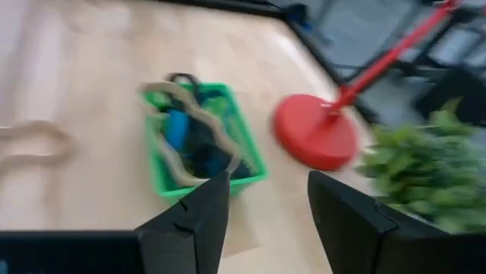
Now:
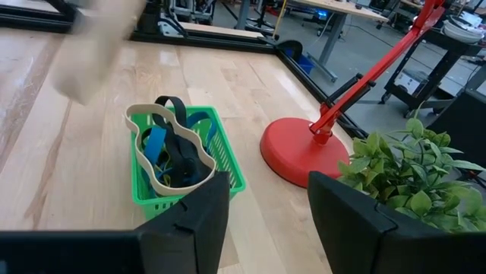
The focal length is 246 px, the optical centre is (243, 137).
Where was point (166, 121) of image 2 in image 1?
[178, 99]
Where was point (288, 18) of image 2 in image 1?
out of view
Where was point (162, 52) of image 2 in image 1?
[159, 10]
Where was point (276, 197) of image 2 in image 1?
[290, 179]
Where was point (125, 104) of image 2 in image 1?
[128, 75]
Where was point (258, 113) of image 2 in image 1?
[267, 87]
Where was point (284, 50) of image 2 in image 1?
[290, 14]
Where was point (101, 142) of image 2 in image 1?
[107, 120]
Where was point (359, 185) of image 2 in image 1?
[382, 176]
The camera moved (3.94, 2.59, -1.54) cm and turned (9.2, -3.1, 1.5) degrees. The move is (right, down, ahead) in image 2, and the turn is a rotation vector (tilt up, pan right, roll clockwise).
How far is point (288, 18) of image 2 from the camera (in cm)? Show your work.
Same point in image 1: out of view, so can't triangulate
Estimated depth ~ 434.8 cm
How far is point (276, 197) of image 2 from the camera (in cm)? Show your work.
Same point in image 1: (290, 179)
Lens distortion: small
Without the rotation = (290, 179) rotated by (-9.2, 3.1, -1.5) degrees = (308, 220)
Parallax in x = 308 - 276 = 32 px
Pixels from centre = 308 - 243 = 65 px
Depth = (focal length * move right - pixels from centre * move ahead) / parallax = (246 * 3.94 - 65 * (-1.54)) / 32 = (969.24 - (-100.1)) / 32 = 1069.34 / 32 = 33.4 cm
